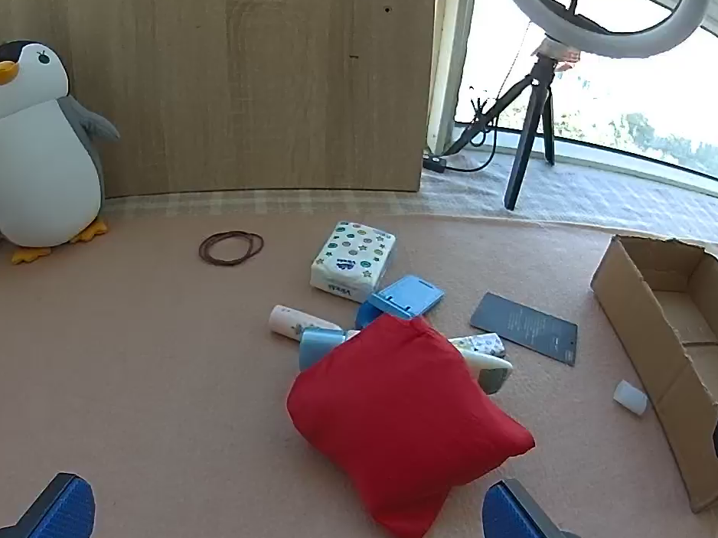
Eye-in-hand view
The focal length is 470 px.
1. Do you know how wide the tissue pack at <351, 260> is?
5.8 cm
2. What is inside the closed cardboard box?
The cardboard box isn't closed; it is open, and no items can be seen in it.
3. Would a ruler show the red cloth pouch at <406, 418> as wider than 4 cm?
yes
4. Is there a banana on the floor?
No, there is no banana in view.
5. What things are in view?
There is a penguin plush, a dark looped band, a tissue pack, a blue plastic stand, a red cushion, some bottles or tubes partly under it, a dark flat rectangular item, a small white cylinder, an open cardboard box, a black tripod with a ring light, a wooden panel, and a window.
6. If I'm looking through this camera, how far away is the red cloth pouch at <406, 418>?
25.4 cm
